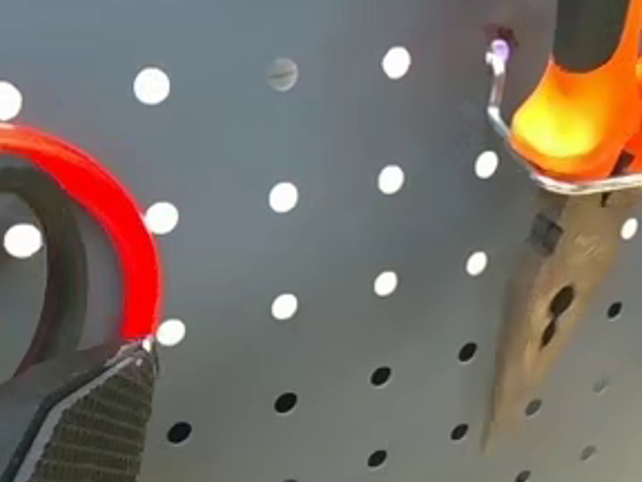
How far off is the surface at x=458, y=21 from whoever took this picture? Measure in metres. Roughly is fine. 0.17
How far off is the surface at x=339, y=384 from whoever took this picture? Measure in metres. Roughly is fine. 0.19
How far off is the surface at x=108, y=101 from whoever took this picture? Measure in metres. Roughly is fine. 0.15
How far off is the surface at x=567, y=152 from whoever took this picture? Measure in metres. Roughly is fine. 0.15
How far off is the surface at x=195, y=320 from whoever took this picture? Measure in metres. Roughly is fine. 0.17
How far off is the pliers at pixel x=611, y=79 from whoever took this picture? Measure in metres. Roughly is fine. 0.15
